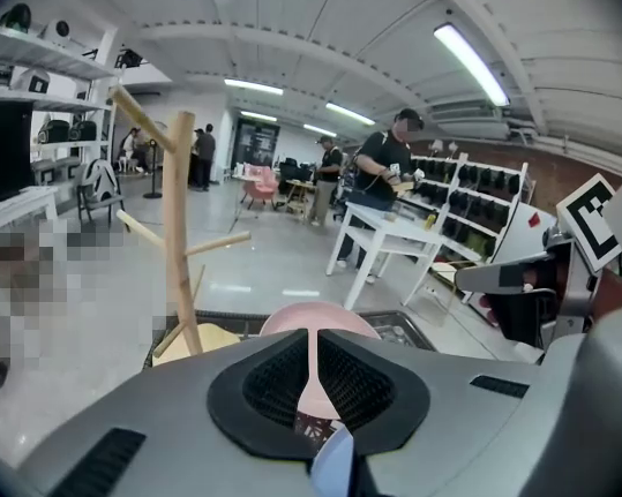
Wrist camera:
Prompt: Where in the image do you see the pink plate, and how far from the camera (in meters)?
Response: column 317, row 323, 0.39 metres

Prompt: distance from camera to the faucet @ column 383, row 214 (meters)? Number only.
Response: not in the image

